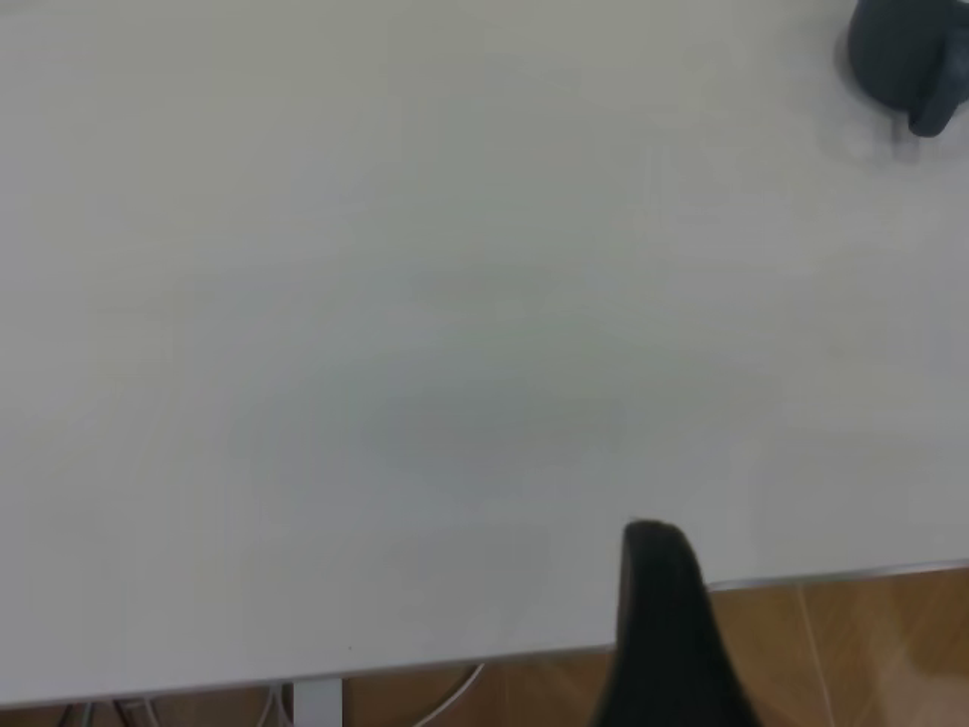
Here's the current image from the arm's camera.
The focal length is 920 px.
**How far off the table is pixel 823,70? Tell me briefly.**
Pixel 823,70 is 0.0 cm above the table.

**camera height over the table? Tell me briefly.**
The lens's height over the table is 46.7 cm.

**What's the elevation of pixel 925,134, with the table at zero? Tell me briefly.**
Measured up from the table, pixel 925,134 is at 1.9 cm.

